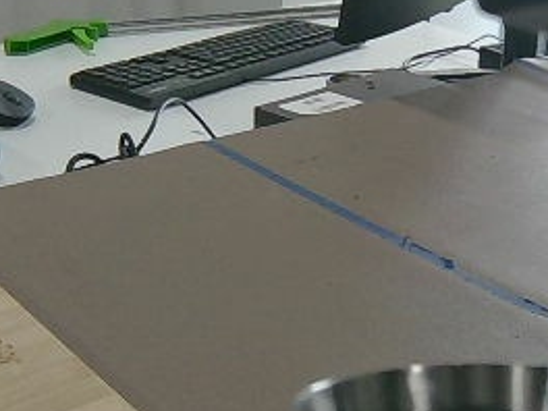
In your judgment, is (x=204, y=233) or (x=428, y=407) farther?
(x=204, y=233)

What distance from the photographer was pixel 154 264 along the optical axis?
0.59 meters

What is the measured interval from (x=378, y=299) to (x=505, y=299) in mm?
75

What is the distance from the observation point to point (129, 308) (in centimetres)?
54.5

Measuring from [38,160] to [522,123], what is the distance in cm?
48.1

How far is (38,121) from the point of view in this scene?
43.92 inches

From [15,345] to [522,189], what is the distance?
39.0 centimetres

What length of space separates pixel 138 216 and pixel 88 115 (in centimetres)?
51.6

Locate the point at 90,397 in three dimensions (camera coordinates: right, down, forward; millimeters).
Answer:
(-80, 85, 439)

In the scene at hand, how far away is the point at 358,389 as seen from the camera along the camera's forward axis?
12.6 centimetres

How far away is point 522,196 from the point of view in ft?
2.29

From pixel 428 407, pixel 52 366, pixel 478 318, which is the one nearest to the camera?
pixel 428 407

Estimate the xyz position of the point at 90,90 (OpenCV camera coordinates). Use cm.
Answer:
(-21.8, -13.9, 121.5)

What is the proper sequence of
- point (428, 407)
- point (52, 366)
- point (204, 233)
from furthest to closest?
point (204, 233), point (52, 366), point (428, 407)

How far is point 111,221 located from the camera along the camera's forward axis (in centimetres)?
64.5

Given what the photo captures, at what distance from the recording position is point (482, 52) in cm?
130.0

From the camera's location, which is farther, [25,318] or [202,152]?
[202,152]

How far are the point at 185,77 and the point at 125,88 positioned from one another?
0.258 ft

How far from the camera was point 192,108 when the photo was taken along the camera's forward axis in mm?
1168

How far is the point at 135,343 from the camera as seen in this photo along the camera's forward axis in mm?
511

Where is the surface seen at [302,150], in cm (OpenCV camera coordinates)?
(2.3, -4.4, 77.3)

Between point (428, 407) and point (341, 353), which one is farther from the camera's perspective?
point (341, 353)

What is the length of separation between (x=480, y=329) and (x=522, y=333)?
0.076ft
